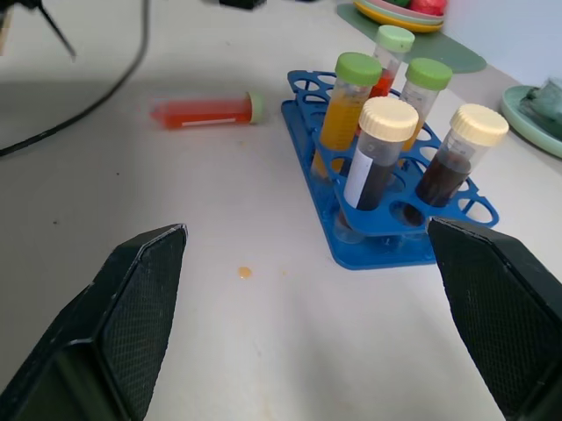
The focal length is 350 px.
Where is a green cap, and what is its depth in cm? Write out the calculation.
Location: (428, 74)
Endpoints: (409, 65), (448, 82)
Apparent span = √((448 − 409)² + (82 − 65)²) = 43 px
Physical span ≈ 3.3 cm
Distance = focal length × physical span / apparent span = 350 × 3.3 / 43 = 26.9 cm
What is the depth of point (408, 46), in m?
0.314
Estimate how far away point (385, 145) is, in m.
0.208
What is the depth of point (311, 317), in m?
0.234
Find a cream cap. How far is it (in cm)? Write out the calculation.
Location: (389, 118)
Endpoints: (362, 110), (414, 127)
Apparent span = √((414 − 362)² + (127 − 110)²) = 55 px
Physical span ≈ 3.2 cm
Distance = focal length × physical span / apparent span = 350 × 3.2 / 55 = 20.4 cm
